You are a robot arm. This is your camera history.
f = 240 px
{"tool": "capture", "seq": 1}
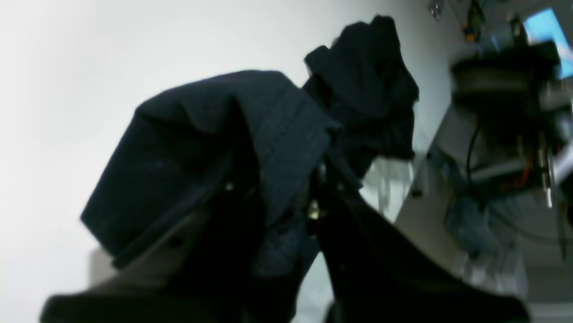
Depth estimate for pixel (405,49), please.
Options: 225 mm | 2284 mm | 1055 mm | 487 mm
487 mm
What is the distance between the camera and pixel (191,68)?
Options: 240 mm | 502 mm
240 mm
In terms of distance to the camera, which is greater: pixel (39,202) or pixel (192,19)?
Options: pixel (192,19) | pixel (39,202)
pixel (192,19)
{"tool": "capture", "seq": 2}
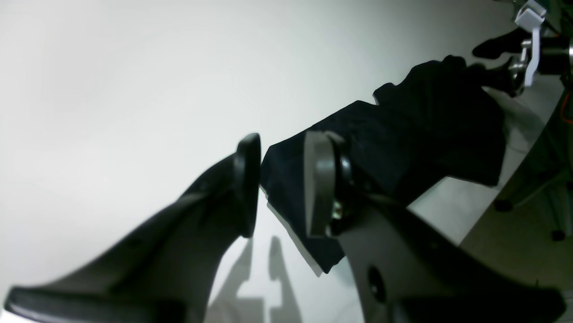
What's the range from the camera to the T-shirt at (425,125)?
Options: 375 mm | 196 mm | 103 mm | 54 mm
375 mm
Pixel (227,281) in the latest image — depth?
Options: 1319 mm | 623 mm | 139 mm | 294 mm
294 mm
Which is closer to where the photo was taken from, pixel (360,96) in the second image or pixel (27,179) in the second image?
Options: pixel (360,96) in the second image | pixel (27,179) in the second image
pixel (27,179) in the second image
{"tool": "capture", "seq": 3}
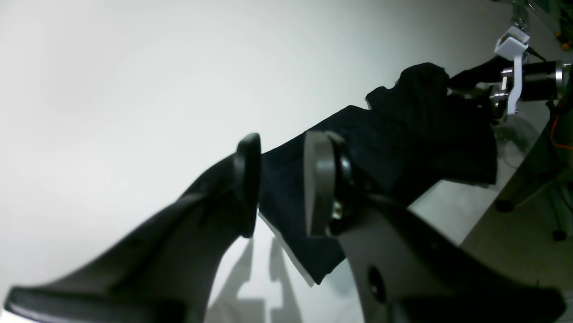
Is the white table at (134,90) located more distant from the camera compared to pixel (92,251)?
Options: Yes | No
Yes
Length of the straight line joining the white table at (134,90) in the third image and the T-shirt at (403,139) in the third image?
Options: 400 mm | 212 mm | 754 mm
400 mm
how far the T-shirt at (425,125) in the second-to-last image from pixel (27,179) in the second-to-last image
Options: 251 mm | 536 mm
536 mm
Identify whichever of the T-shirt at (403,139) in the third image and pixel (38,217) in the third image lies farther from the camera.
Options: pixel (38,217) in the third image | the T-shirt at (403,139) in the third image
the T-shirt at (403,139) in the third image
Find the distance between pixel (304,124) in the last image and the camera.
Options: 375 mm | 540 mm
375 mm
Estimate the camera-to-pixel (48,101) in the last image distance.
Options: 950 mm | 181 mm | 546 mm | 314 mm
314 mm
